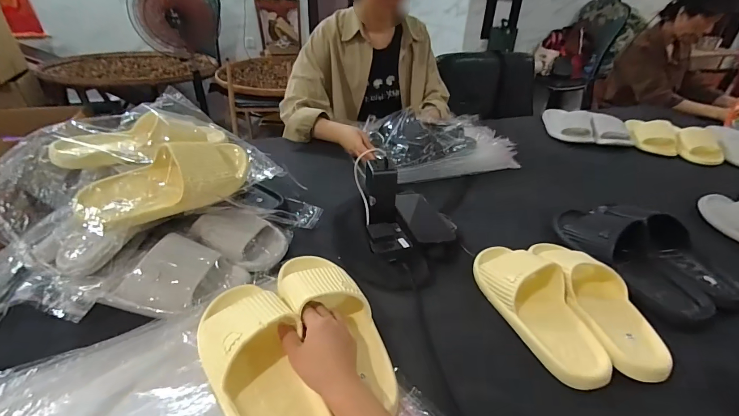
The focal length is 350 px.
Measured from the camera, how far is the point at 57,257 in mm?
540

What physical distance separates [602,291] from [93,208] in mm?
755

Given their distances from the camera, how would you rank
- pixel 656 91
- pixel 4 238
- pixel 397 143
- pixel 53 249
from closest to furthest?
pixel 4 238 → pixel 53 249 → pixel 397 143 → pixel 656 91

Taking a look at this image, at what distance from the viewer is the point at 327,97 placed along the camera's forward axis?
47.14 inches

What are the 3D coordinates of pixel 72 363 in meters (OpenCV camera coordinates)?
(-0.351, 0.184, 0.417)

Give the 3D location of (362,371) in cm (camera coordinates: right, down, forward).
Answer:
(-0.9, 19.6, 42.5)

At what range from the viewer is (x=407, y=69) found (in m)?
1.284

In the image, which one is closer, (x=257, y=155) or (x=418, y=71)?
(x=257, y=155)

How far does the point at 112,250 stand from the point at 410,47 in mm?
1099

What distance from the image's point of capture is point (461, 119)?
1109mm

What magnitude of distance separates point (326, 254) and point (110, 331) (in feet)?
1.082

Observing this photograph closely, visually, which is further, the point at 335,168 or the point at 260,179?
the point at 335,168

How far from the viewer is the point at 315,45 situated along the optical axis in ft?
3.758

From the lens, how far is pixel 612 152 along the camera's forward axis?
1124mm

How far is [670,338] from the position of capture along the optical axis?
0.493 meters

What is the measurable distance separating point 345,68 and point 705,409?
1.158 meters

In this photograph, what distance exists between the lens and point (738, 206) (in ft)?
2.436

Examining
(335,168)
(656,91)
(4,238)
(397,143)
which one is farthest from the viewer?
(656,91)

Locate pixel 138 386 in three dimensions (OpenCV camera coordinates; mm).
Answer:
(-268, 207, 410)

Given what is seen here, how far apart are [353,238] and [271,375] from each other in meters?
0.289

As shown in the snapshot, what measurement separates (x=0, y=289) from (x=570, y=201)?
147.7 centimetres

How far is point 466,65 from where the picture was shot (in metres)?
1.503

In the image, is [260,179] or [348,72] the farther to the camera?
[348,72]
